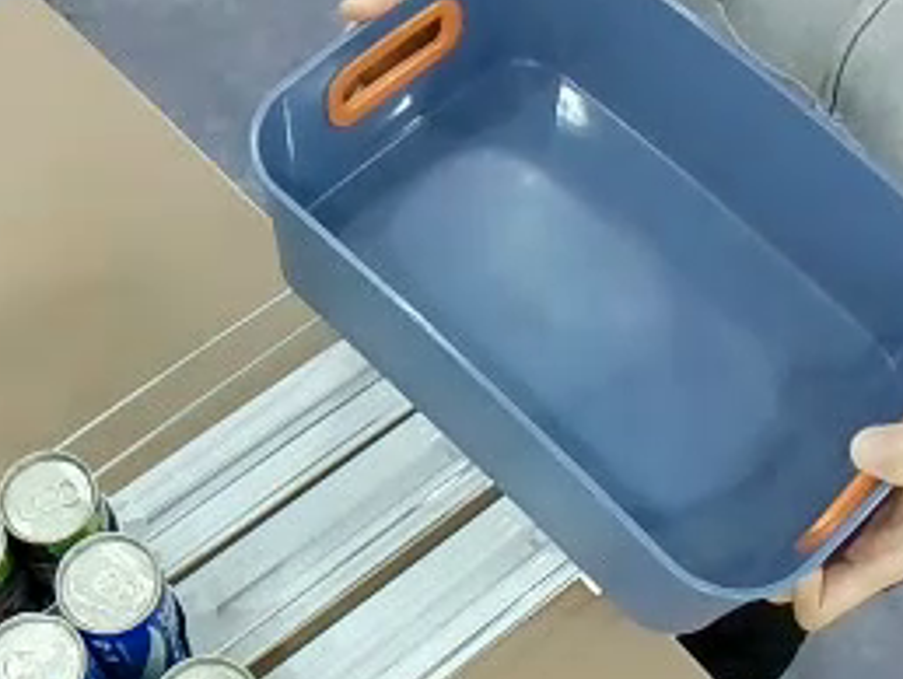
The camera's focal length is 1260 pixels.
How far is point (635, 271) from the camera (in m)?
0.575
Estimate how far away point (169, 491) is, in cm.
76.2
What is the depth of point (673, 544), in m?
0.521
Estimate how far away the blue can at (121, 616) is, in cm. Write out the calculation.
Actual span ≈ 4.6 cm
Opposite edges: (85, 641), (166, 586)
Span in pixels = √((166 − 85)² + (641 − 586)²) = 98 px
Depth = focal length × actual span ÷ span in pixels = 1260 × 4.6 ÷ 98 = 59.1 cm
